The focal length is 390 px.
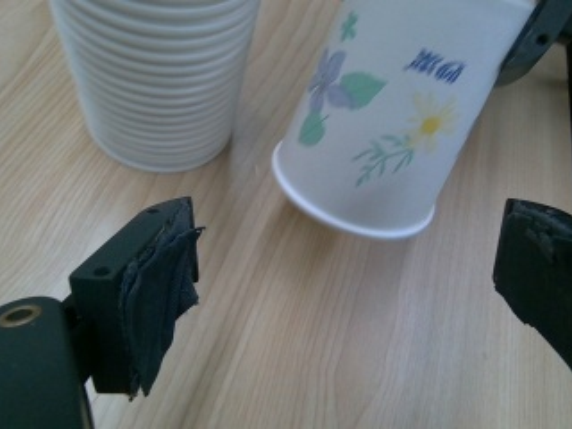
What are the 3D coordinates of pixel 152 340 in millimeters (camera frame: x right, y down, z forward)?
(-26, 24, 77)

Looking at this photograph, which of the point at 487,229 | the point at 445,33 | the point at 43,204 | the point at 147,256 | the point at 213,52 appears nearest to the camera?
the point at 147,256

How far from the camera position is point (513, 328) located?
0.201 m

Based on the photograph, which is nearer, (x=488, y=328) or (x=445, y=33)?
(x=445, y=33)

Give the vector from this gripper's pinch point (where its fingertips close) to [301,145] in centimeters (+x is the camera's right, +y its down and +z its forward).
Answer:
(-1.0, -3.3, 3.1)

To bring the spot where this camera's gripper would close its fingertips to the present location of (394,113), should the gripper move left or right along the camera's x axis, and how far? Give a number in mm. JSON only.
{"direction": "right", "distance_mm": 19}

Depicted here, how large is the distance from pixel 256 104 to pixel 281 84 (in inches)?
0.95

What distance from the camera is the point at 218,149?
20.0cm

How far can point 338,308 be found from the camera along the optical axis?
0.182 meters

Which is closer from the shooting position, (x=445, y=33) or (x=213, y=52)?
(x=445, y=33)

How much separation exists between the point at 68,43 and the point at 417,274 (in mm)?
184

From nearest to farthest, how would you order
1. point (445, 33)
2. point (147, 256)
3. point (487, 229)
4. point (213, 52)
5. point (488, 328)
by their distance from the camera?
1. point (147, 256)
2. point (445, 33)
3. point (213, 52)
4. point (488, 328)
5. point (487, 229)

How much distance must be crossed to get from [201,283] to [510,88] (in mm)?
284

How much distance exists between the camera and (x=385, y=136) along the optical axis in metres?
0.126

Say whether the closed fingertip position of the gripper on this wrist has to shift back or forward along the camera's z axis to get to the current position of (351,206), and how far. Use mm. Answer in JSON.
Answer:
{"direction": "forward", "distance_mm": 29}

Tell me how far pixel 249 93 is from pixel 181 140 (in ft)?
0.231

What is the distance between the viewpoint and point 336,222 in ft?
0.476

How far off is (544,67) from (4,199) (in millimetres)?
401

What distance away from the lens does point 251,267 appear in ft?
0.595

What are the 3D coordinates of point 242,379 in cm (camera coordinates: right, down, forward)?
(-1.8, 6.7, 15.9)

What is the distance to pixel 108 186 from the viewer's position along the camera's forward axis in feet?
0.598

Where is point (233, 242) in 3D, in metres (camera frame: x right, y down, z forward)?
(-0.024, 0.013, 0.185)

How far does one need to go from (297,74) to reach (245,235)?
11.7 cm

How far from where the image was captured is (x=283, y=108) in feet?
0.755

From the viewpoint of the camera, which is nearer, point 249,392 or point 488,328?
point 249,392

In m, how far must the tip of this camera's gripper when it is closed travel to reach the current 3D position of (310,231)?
0.085

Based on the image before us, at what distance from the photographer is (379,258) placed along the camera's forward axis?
0.658ft
